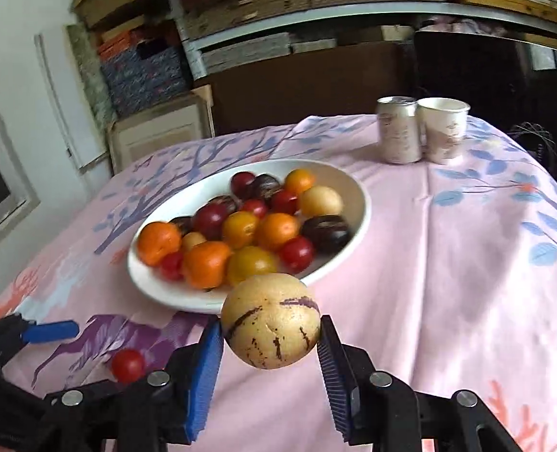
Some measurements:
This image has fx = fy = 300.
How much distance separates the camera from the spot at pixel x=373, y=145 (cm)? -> Around 45.8 cm.
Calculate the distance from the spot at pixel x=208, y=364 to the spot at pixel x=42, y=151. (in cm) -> Around 154.6 cm.
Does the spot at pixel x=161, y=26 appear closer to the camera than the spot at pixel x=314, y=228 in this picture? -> No.
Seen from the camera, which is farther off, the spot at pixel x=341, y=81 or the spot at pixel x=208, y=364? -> The spot at pixel x=341, y=81.
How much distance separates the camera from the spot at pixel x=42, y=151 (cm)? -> Around 106.8 cm.
